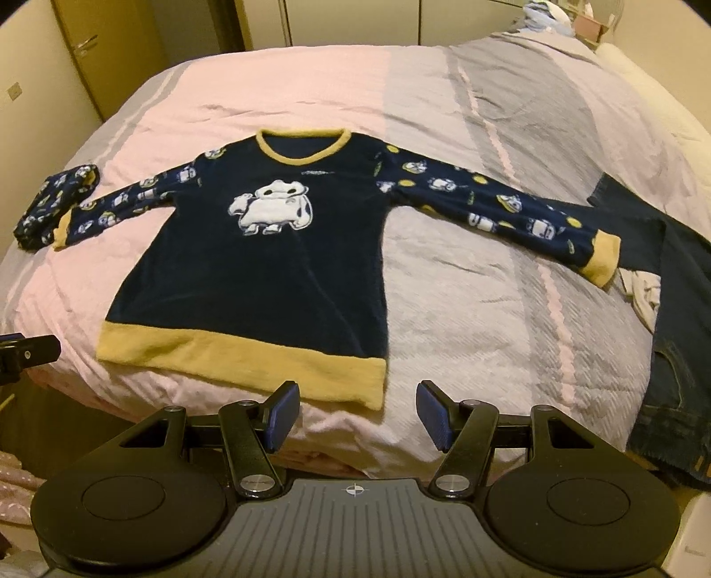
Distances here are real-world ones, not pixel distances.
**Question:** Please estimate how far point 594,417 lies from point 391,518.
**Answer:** That's roughly 48.6 centimetres.

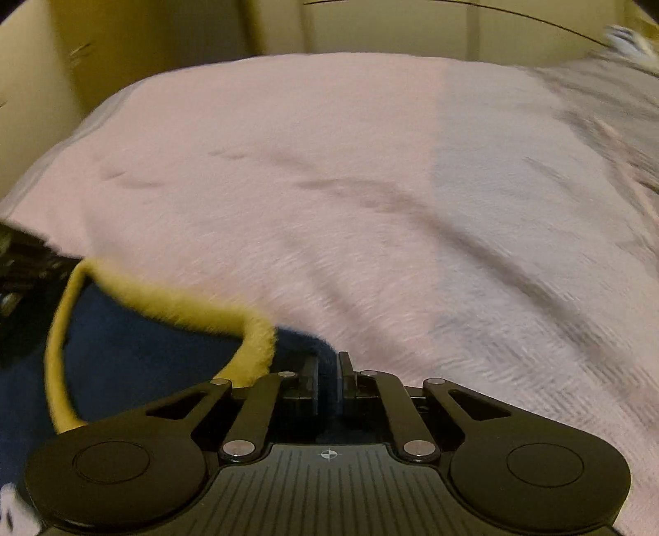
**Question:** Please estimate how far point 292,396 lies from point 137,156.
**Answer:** That's roughly 43.1 centimetres.

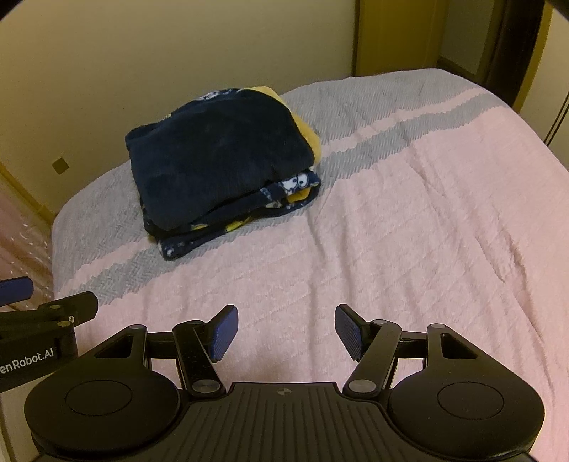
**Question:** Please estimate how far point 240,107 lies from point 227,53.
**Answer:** That's roughly 101.2 centimetres.

